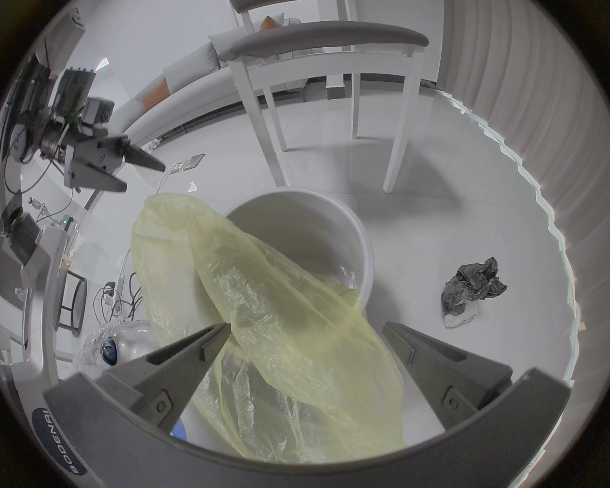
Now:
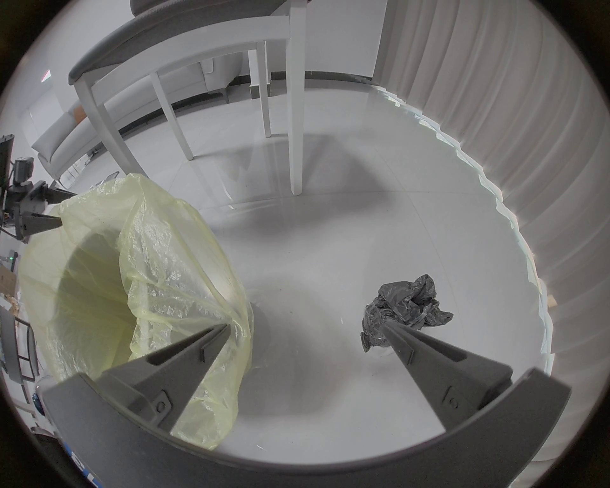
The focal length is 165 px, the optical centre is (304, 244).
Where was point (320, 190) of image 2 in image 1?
[405, 191]
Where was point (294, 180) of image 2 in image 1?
[389, 181]
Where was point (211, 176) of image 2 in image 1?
[309, 168]
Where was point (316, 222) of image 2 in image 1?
[404, 216]
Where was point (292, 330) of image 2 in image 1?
[384, 297]
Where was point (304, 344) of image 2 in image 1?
[393, 310]
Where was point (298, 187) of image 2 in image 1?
[390, 187]
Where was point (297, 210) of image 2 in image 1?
[388, 205]
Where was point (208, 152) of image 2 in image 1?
[300, 146]
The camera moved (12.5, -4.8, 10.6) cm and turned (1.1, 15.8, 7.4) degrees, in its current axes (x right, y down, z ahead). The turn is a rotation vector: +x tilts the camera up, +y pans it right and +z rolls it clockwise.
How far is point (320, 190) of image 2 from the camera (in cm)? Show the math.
Match in image 1: (405, 191)
Lens distortion: too large to triangulate
Depth ≈ 45.7 cm
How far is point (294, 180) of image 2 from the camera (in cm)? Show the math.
Match in image 1: (389, 181)
Lens distortion: too large to triangulate
Depth ≈ 40.2 cm
